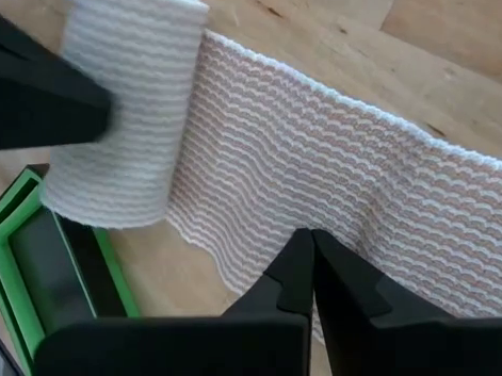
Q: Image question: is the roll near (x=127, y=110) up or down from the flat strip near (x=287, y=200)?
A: Up.
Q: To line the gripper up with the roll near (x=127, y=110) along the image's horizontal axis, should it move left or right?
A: Left.
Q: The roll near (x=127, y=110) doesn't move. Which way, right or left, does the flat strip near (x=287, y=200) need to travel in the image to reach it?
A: Left.
